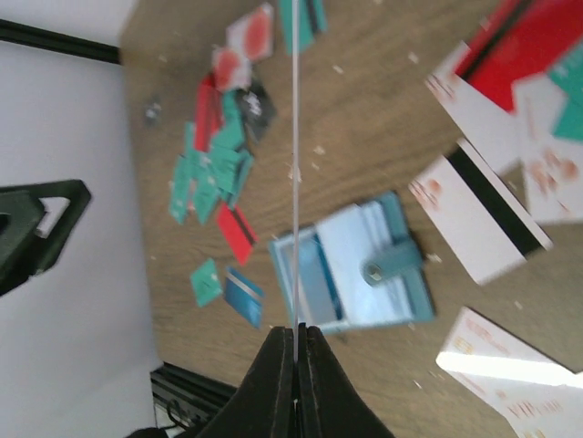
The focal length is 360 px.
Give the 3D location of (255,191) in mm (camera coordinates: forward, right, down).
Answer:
(432, -41, -34)

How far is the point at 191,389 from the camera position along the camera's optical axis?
2.035ft

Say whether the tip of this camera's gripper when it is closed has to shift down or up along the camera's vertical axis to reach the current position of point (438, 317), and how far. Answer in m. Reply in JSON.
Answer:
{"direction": "down", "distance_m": 0.040}

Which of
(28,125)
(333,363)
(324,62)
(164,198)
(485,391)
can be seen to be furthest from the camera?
(28,125)

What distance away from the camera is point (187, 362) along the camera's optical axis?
2.035 ft

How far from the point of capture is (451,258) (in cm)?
25.7

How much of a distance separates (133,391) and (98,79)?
694mm

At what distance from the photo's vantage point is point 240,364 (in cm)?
48.8

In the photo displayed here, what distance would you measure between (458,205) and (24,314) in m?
0.758

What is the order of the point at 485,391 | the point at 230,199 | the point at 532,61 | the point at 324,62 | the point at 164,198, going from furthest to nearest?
1. the point at 164,198
2. the point at 230,199
3. the point at 324,62
4. the point at 485,391
5. the point at 532,61

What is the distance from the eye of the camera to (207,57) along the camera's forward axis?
1.633 feet

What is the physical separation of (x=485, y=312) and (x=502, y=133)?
0.392 ft

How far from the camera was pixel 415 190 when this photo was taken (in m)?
0.274

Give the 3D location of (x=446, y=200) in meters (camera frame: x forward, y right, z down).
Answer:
(0.256, 0.113, -0.013)

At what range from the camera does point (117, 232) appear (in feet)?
2.557

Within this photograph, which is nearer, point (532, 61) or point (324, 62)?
point (532, 61)

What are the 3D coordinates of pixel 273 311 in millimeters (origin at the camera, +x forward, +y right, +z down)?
(421, -19, 110)

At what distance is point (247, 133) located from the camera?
0.436 m

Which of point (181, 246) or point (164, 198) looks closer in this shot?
point (181, 246)

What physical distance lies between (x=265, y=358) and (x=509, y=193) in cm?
21.4

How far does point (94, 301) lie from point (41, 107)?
1.360ft

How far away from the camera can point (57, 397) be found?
2.186ft

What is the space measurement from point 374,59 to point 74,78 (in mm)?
746

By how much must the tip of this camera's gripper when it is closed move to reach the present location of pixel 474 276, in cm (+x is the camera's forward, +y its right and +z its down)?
(15.0, 12.6, 0.5)

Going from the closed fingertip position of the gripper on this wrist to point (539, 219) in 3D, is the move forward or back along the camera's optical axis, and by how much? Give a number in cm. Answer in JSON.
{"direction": "forward", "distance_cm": 11.7}

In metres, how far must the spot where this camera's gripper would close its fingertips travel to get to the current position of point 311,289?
0.257

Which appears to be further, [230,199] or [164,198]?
[164,198]
